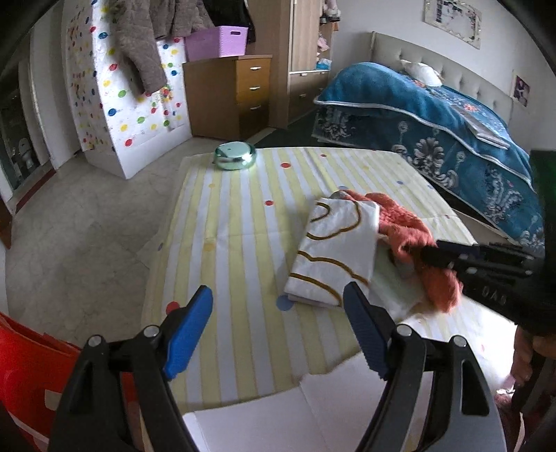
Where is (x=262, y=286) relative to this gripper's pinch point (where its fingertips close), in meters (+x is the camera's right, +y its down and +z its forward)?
(-0.013, 0.009, 0.048)

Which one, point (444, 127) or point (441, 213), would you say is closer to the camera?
point (441, 213)

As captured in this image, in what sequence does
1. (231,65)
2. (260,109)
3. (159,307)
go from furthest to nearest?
(260,109) > (231,65) > (159,307)

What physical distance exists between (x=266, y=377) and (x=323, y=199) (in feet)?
0.629

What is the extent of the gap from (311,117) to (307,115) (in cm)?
4.8

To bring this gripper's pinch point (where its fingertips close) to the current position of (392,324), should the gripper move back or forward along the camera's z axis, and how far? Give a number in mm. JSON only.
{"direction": "back", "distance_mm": 57}

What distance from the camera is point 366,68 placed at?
362 millimetres

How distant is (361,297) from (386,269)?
105 mm

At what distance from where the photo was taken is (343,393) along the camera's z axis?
0.382 feet

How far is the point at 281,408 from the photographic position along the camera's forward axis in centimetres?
11.0

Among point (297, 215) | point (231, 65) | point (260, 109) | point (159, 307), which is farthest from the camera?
point (260, 109)

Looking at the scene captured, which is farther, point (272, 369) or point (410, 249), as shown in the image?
point (410, 249)

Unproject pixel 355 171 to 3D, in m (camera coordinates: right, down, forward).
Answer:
(0.123, -0.100, 0.314)

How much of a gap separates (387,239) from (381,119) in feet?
1.328

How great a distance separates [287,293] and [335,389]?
0.285 feet

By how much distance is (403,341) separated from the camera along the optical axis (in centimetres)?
6.1

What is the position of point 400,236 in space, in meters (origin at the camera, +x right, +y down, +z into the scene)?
(0.113, 0.002, 0.175)

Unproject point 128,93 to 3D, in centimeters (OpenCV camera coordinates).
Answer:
(-80.0, -75.9, 74.6)

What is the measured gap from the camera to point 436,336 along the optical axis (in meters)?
0.140

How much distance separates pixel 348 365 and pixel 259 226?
15.9 cm

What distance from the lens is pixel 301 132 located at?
141.5cm

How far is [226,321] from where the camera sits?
155mm

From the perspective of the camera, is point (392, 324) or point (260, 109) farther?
point (260, 109)

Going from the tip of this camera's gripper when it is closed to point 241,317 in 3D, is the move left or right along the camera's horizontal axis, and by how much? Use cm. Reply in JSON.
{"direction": "left", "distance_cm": 2.8}

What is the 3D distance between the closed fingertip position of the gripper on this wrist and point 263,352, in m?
0.053

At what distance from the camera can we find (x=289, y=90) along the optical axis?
124.5cm

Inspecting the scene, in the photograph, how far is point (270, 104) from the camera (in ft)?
4.348
